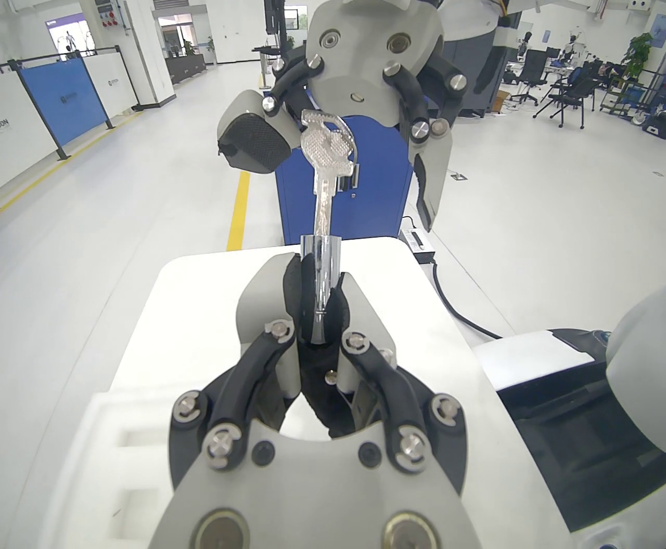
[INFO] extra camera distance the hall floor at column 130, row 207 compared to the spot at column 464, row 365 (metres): 1.63
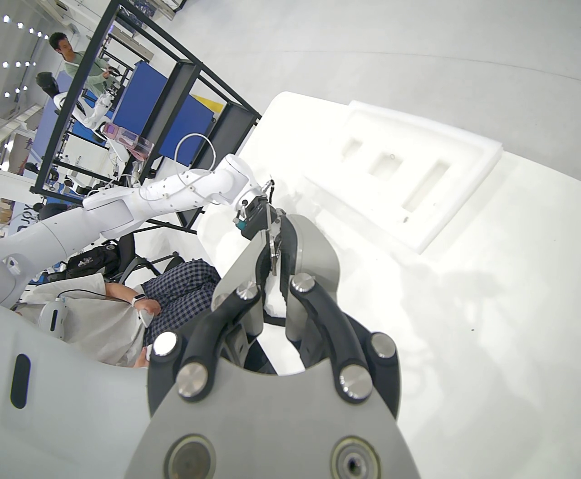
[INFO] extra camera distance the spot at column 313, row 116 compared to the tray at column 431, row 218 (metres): 0.25
